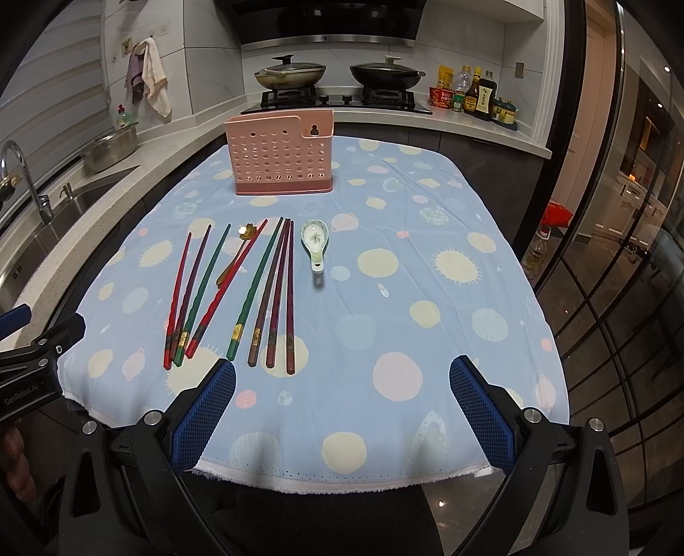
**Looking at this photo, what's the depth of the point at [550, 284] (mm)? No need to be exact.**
1310 millimetres

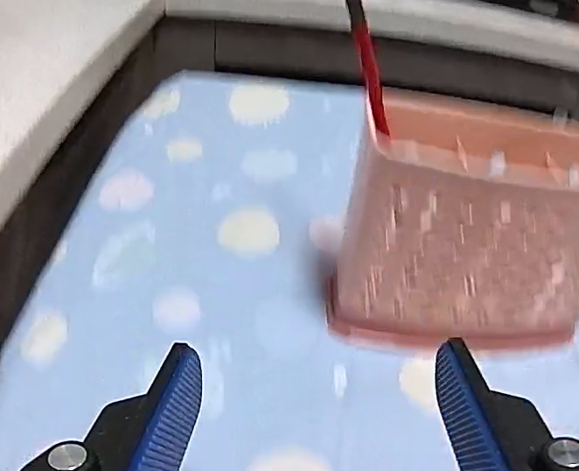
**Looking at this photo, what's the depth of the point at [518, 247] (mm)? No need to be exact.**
285 millimetres

